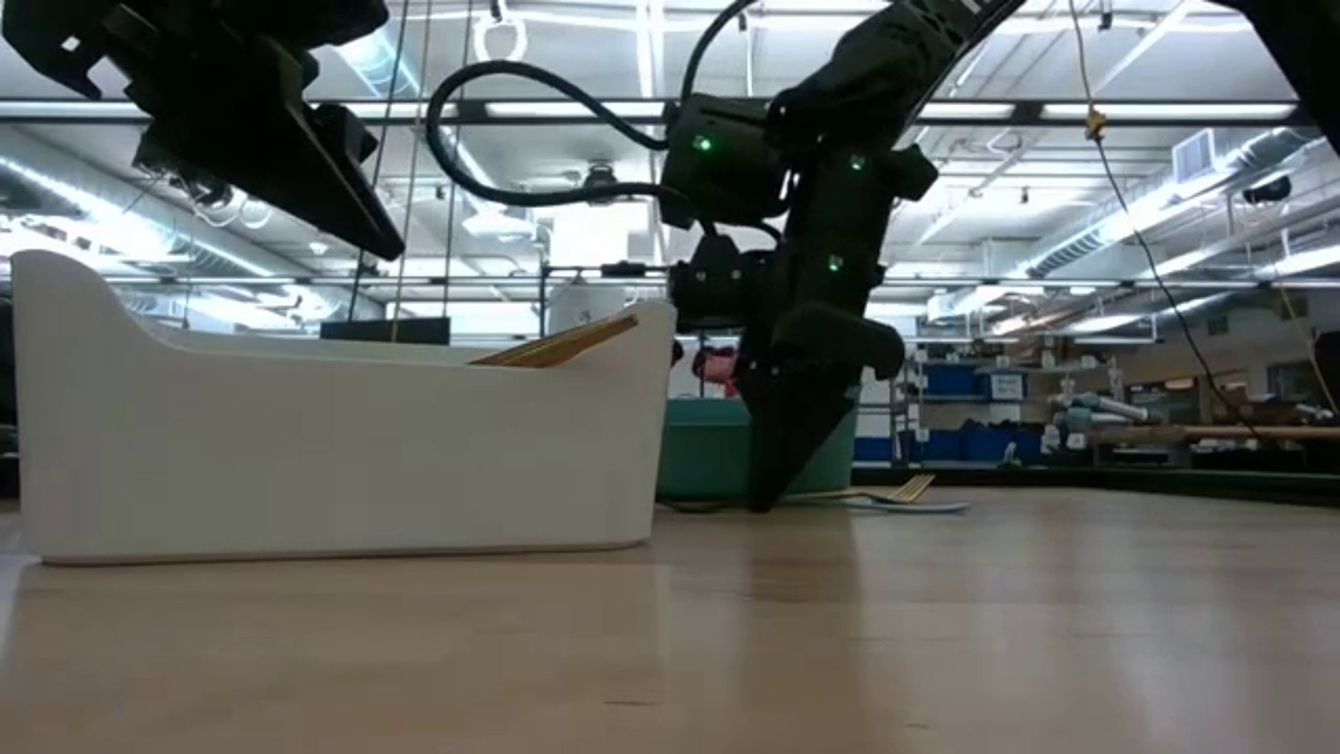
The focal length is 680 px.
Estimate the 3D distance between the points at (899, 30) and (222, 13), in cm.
32.4
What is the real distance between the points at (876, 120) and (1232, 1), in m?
0.249
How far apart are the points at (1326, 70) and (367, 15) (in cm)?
51.9
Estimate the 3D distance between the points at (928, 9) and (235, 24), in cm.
34.9
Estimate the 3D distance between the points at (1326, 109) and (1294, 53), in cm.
3.8
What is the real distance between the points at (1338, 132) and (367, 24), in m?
0.537
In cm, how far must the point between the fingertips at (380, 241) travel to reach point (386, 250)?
1.6
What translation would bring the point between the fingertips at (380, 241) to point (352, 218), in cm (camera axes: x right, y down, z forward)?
-0.2, -0.5, -2.2
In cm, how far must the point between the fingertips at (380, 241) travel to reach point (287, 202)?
3.9
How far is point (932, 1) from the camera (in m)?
0.392
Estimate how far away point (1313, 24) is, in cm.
38.3
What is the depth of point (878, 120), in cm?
37.9
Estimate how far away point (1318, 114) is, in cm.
40.3
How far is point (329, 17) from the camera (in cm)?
30.9
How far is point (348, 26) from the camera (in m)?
0.320
